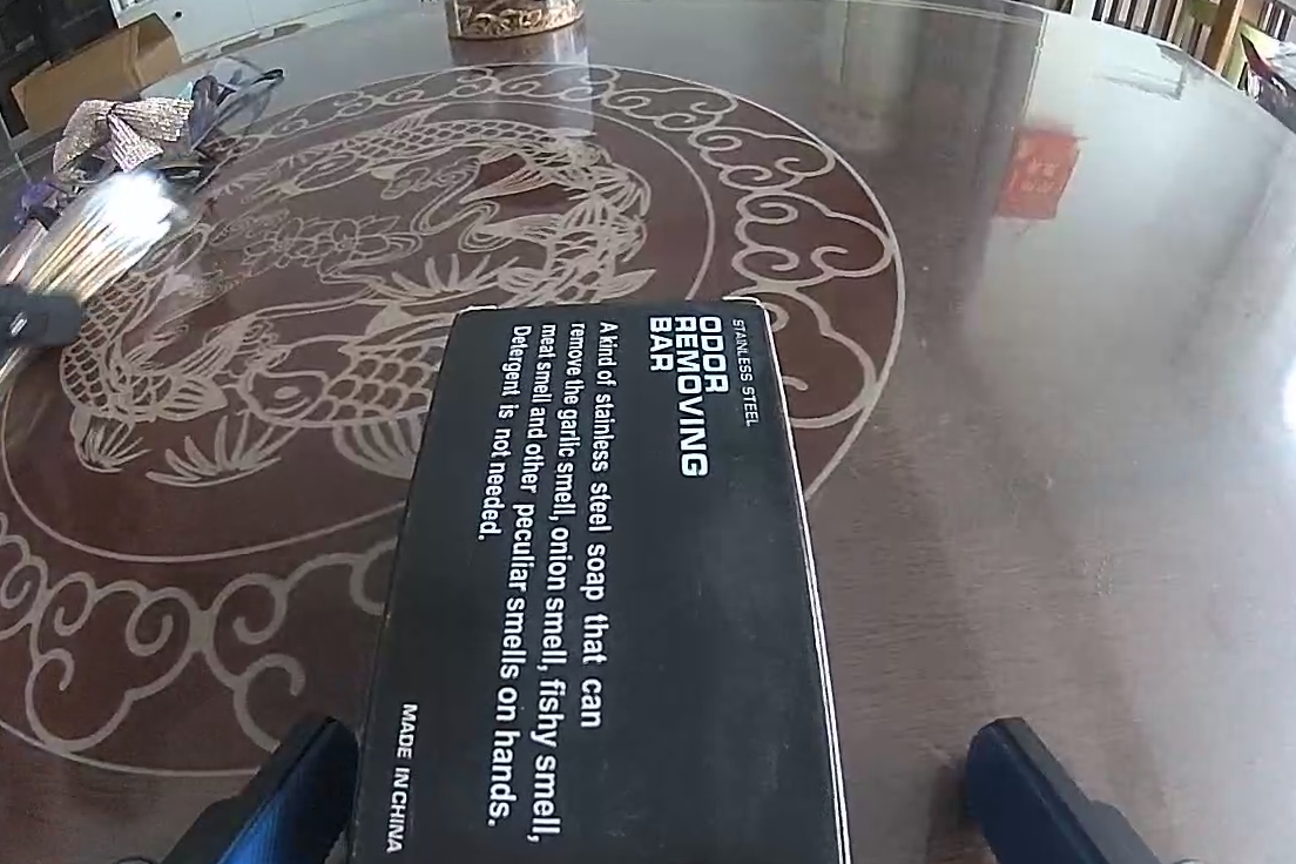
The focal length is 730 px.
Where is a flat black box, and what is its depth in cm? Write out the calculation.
Location: (609, 625)
Edge pixels: (385, 606), (818, 612)
Span in the image = sqrt((818 - 385)**2 + (612 - 606)**2) = 433 px
Real span ~ 6.1 cm
Depth = focal length * real span / span in the image = 730 * 6.1 / 433 = 10.3 cm
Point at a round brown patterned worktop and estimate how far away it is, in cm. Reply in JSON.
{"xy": [1114, 472], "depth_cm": 15.1}
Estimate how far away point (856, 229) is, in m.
0.206
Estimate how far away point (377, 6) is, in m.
2.060
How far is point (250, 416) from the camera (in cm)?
16.5
